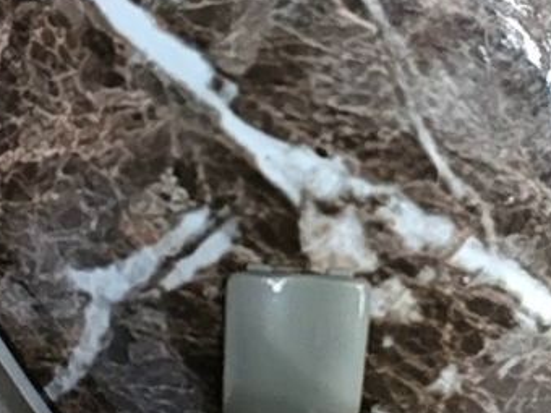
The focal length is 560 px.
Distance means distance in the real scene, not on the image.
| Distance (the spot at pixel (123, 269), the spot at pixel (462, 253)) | 2 inches. |
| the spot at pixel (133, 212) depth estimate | 4 inches. |
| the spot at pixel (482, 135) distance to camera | 3 inches. |
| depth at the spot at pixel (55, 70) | 3 inches. |
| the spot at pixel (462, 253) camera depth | 3 inches. |
